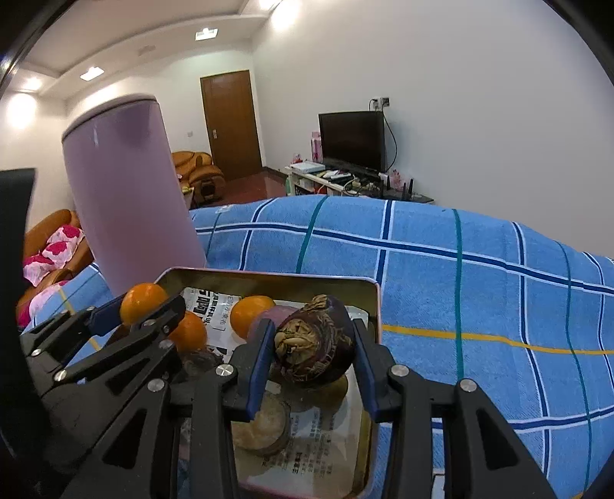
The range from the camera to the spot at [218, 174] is 110.9 in.
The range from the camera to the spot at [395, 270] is 8.3 in.
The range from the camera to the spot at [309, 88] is 79.1 in.
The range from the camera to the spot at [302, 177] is 83.0 in.
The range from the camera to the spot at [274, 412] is 4.1 in.
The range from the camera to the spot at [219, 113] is 127.1 in.
